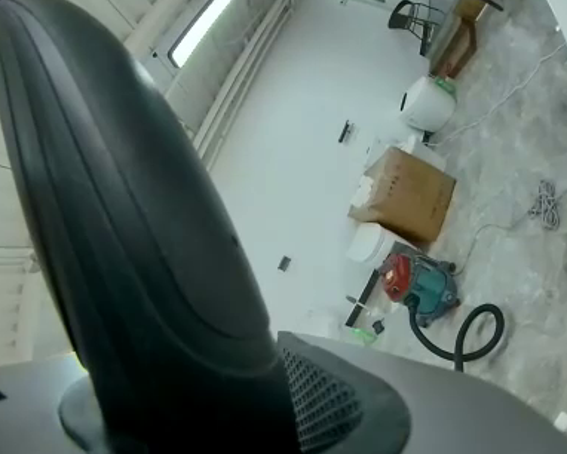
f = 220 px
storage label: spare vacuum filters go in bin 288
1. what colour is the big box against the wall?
brown
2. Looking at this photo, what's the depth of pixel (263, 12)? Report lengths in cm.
Estimated at 245 centimetres.
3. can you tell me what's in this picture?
it's a tilted view of a room with a vacuum cleaner, a box and some buckets by a white wall, partly blocked by a big dark object up close.
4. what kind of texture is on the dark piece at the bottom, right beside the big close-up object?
a mesh-like grid
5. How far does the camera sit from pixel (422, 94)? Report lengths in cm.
It's about 213 centimetres away.
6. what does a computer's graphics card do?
it processes and renders the images that get shown on the screen.
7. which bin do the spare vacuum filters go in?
they go in bin 288.
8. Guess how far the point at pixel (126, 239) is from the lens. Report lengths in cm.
Looks like 5 centimetres.
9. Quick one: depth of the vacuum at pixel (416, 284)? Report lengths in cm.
Depth: 127 centimetres.
